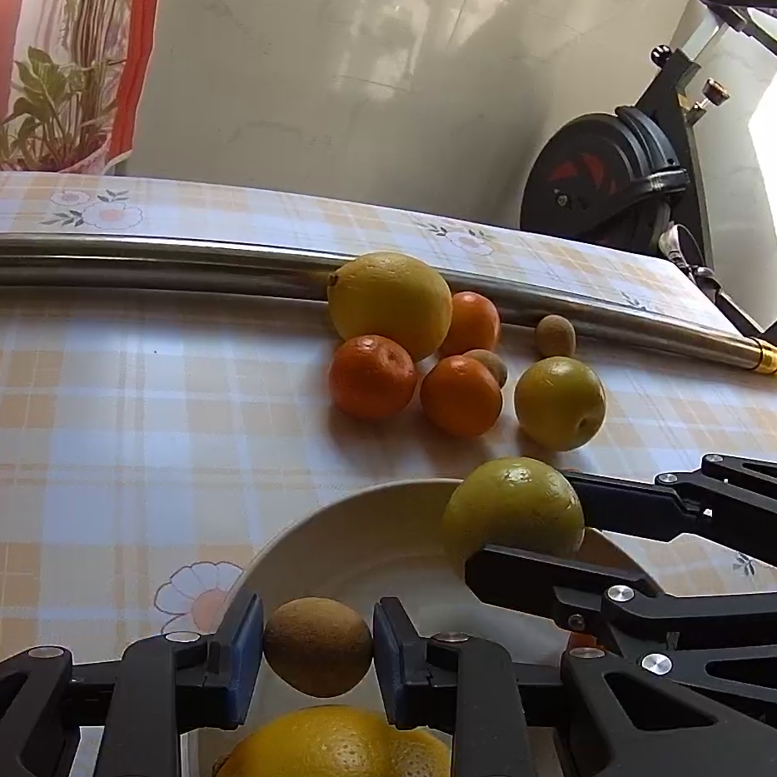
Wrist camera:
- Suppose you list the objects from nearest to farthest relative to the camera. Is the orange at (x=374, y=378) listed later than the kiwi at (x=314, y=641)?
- Yes.
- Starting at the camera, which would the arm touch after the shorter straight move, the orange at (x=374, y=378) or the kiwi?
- The kiwi.
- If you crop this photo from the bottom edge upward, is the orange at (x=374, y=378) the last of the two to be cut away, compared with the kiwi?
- Yes.
